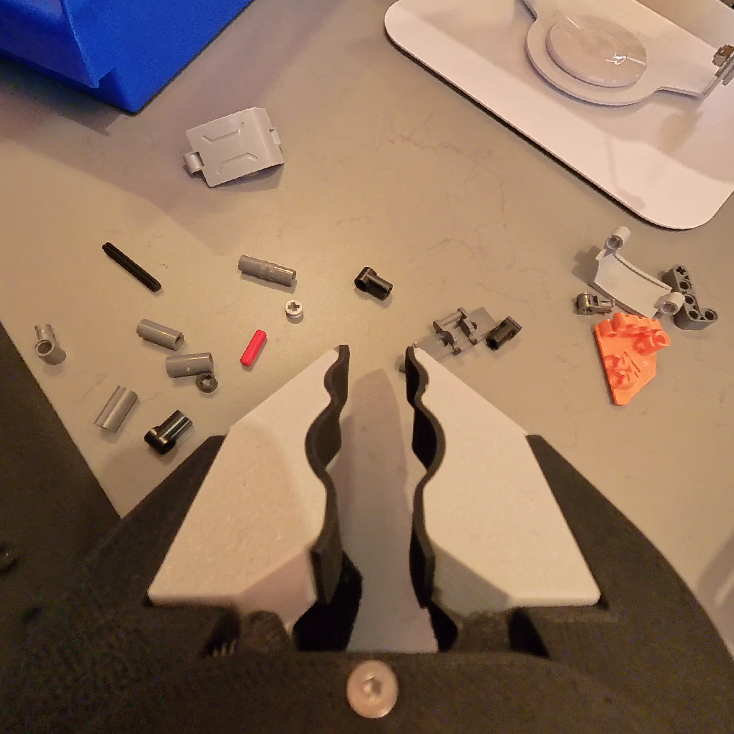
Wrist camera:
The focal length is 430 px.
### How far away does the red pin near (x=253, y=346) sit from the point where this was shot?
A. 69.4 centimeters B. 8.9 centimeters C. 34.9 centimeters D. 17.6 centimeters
D. 17.6 centimeters

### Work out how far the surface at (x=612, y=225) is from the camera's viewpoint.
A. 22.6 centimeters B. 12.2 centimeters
A. 22.6 centimeters

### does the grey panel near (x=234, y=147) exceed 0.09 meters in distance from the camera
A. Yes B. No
A. Yes

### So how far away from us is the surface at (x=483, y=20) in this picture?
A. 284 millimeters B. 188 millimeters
A. 284 millimeters

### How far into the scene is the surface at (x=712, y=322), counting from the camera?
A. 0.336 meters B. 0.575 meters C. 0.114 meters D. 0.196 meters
D. 0.196 meters

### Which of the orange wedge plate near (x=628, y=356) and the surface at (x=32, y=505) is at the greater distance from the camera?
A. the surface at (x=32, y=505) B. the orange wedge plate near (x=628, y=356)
B. the orange wedge plate near (x=628, y=356)

